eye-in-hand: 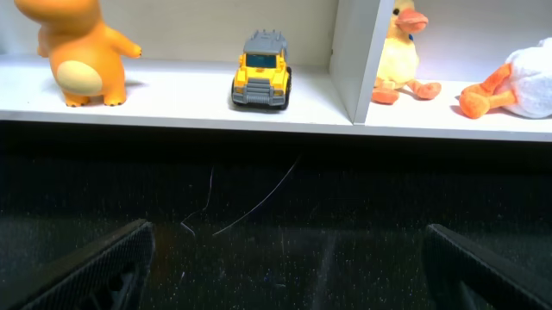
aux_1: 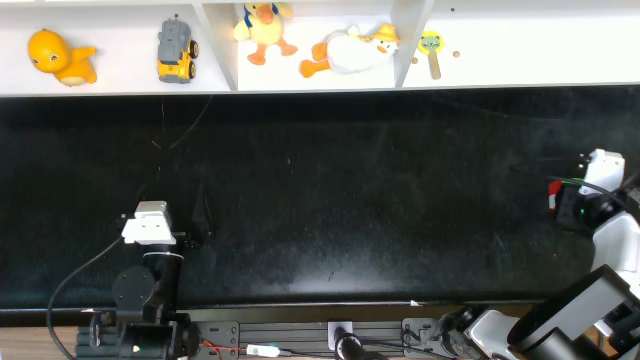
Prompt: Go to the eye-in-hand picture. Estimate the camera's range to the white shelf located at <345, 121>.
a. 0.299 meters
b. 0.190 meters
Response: a

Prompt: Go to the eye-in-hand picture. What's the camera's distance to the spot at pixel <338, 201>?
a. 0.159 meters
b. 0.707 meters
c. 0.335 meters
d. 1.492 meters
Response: c

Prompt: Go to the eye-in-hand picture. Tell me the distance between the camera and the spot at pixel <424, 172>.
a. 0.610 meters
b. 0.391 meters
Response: b

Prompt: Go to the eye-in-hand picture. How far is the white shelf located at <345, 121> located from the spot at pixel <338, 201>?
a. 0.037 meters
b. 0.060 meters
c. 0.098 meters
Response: c

